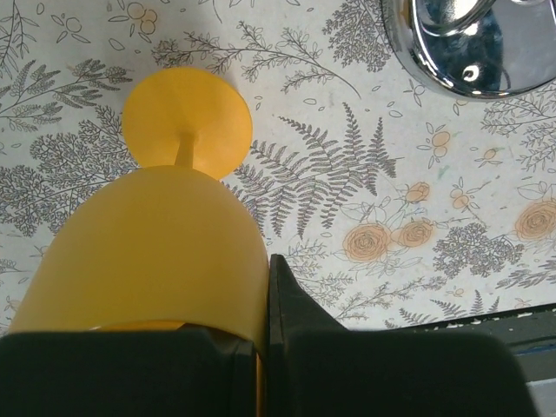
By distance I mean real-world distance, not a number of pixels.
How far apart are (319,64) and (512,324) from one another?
13.14 inches

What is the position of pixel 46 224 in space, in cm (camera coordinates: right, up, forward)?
(-17.4, -1.2, 27.5)

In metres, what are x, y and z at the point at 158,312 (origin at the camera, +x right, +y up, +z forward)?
(-0.025, -0.022, 0.077)

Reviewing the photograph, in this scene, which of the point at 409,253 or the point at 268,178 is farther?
the point at 409,253

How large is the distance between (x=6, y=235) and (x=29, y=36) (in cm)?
15.0

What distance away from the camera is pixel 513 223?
0.314 m

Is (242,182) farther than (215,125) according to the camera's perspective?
Yes

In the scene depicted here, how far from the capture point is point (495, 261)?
335mm

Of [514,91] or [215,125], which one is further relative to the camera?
[514,91]

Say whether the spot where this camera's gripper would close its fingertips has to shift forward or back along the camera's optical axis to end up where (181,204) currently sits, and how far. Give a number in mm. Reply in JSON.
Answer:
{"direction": "back", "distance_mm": 44}

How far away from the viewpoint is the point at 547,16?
0.213 meters

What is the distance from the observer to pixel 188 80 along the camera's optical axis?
0.199 meters

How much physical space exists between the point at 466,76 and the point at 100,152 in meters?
0.237

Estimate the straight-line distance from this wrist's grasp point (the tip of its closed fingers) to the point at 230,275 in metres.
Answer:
0.056

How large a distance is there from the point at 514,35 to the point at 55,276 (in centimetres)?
25.4

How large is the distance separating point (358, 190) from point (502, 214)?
12.8cm

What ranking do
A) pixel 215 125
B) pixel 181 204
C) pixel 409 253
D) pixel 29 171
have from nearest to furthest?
pixel 181 204 < pixel 215 125 < pixel 29 171 < pixel 409 253

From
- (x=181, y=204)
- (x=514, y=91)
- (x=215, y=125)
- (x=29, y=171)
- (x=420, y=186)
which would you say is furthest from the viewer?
(x=420, y=186)

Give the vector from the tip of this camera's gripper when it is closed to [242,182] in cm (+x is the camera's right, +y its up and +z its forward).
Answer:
(-2.1, 3.9, 12.2)

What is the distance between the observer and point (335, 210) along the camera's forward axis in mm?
291

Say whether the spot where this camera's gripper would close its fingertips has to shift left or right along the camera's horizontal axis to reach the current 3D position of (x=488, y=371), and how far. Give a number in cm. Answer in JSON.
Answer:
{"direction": "right", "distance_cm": 2.3}

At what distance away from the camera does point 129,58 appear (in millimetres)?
221

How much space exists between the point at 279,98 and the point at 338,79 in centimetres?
3.9

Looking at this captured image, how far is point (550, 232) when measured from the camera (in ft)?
1.059

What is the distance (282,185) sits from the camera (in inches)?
10.84

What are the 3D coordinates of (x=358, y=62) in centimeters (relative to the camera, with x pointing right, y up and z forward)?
(5.0, 9.2, 23.5)

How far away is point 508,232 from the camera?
0.319 metres
